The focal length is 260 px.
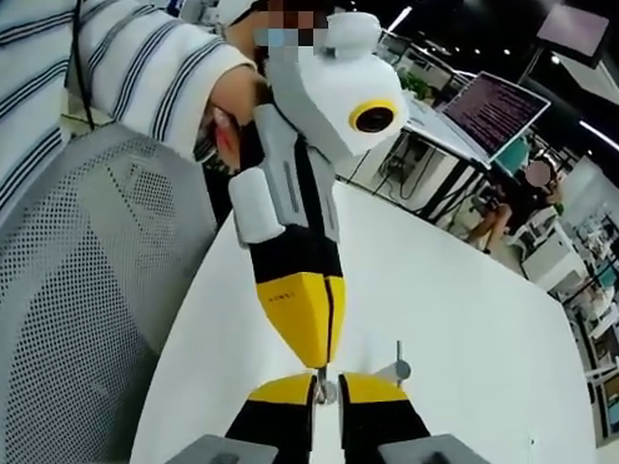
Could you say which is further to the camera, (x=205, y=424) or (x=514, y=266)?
(x=514, y=266)

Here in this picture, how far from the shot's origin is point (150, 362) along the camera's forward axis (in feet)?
0.703

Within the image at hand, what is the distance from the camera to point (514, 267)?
2.397 metres

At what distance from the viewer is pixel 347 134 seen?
5.75 inches

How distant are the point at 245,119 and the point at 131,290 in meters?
0.186

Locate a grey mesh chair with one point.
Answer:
[73, 327]

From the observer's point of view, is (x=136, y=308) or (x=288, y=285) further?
(x=136, y=308)

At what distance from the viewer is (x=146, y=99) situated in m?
0.136

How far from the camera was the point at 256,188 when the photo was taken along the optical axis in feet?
0.364

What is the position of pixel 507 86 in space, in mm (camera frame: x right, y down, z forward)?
(529, -415, 485)

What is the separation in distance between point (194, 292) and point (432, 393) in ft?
1.014

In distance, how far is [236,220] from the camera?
4.52 inches

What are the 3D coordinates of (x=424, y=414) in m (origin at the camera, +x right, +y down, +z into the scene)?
(0.138, 0.213, 0.235)

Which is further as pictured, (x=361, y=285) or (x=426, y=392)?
(x=361, y=285)

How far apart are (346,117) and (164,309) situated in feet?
0.830

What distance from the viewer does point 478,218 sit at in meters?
2.133

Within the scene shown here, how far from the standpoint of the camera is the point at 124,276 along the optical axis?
0.637 feet

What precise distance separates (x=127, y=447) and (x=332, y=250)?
0.282m
